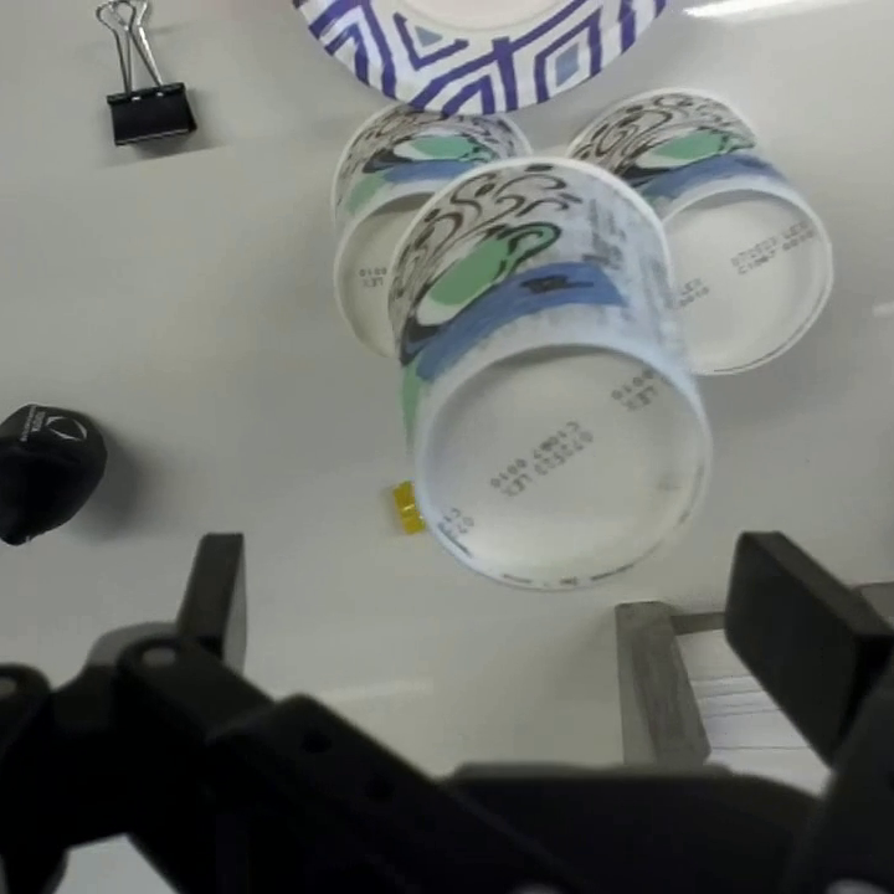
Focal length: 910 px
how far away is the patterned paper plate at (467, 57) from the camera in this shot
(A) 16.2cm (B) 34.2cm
(B)
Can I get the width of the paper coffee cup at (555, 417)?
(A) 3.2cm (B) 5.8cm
(B)
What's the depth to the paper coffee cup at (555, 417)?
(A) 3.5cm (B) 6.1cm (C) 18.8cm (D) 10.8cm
(C)
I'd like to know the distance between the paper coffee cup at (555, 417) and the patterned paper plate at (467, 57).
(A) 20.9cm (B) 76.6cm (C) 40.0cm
(A)
